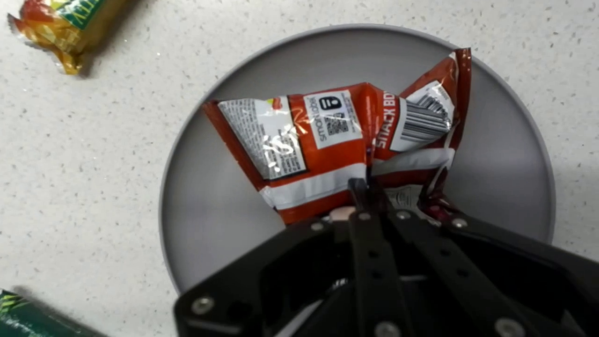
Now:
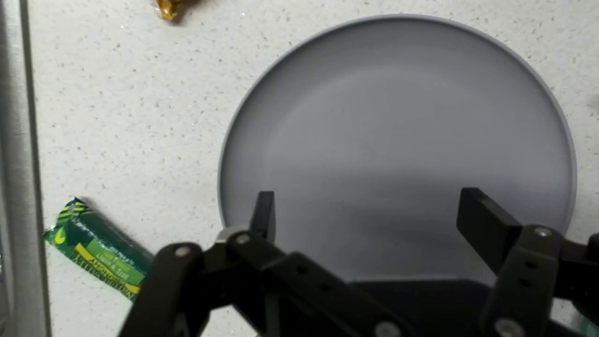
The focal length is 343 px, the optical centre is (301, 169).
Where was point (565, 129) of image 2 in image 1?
[530, 120]
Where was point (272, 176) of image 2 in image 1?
[225, 225]
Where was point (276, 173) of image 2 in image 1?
[229, 221]
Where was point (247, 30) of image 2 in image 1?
[166, 70]
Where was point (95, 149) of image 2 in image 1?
[19, 230]
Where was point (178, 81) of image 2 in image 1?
[100, 138]
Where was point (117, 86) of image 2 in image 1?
[31, 156]
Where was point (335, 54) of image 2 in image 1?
[267, 81]
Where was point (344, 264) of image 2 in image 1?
hidden
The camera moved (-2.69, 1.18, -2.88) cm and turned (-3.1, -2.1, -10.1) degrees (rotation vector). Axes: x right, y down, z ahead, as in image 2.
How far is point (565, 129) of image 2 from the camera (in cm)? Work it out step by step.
In image 1: (530, 120)
Lens distortion: small
Corrected for the turn = (530, 120) rotated by (3.1, 2.1, 10.1) degrees = (557, 143)
Shift in y = 143 − 129 = 14 px
Pixels from centre = 143 − 169 = -26 px
Depth = (focal length × move down − pixels from centre × move ahead) / shift = (343 × 1.18 − (-26) × (-2.88)) / 14 = (404.74 − 74.88) / 14 = 329.86 / 14 = 23.6 cm
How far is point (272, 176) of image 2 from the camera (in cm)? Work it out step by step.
In image 1: (225, 225)
Lens distortion: small
Corrected for the turn = (225, 225) rotated by (3.1, 2.1, 10.1) degrees = (232, 193)
Shift in x = 232 − 272 = -40 px
Pixels from centre = 232 − 301 = -69 px
Depth = (focal length × move right − pixels from centre × move ahead) / shift = (343 × (-2.69) − (-69) × (-2.88)) / (-40) = (-922.67 − 198.72) / (-40) = -1121.39 / (-40) = 28.0 cm
